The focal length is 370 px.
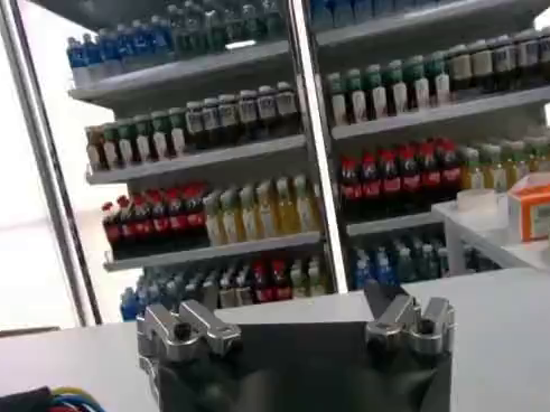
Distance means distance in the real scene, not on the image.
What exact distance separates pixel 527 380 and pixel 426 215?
988 millimetres

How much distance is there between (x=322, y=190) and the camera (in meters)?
1.241

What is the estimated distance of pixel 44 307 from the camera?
237.0 centimetres

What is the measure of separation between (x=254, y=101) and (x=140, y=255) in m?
0.753

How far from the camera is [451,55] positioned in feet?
4.200

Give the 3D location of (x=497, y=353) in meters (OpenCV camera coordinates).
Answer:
(0.250, 0.165, 0.402)

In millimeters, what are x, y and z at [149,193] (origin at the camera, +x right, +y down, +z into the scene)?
(-546, -55, 1629)

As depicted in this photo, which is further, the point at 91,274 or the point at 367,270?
the point at 91,274

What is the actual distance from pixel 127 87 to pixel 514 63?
1405 mm

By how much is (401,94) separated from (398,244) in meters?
0.557

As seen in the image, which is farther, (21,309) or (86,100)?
(21,309)

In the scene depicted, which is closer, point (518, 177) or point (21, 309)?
point (518, 177)

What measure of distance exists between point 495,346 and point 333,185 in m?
0.867

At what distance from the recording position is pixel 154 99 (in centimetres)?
170.6

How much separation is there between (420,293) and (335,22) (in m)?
1.112

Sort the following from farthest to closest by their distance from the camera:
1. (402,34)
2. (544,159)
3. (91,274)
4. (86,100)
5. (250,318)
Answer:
(91,274), (86,100), (402,34), (544,159), (250,318)

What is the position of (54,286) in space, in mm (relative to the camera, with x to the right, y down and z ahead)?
(-1386, 503, 2335)

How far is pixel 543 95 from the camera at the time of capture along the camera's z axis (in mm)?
1252

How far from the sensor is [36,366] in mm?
582

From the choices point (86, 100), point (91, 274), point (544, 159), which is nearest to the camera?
point (544, 159)

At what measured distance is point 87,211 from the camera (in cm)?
221.6

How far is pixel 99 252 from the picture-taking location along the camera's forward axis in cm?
224.7

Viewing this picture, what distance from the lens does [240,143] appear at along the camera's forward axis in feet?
4.674
